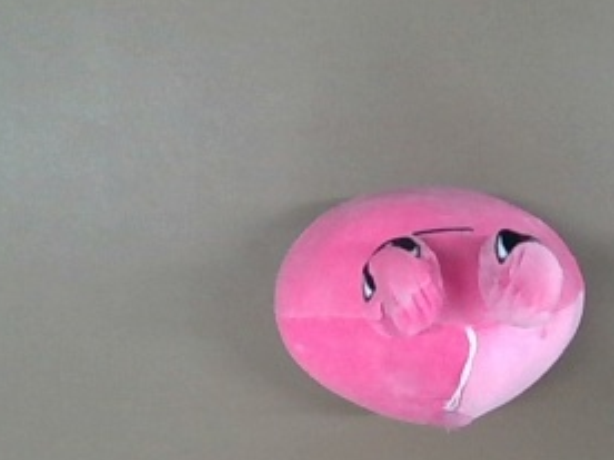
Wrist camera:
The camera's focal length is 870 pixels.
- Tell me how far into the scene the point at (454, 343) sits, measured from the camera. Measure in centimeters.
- The depth is 46.5cm.
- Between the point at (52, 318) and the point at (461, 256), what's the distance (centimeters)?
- It's about 31.3cm.
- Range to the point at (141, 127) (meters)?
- The camera is 0.616m from the point at (141, 127).
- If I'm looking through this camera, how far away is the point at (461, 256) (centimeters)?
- Approximately 46.1cm.
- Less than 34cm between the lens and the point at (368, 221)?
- No.
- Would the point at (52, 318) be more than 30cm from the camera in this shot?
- Yes.
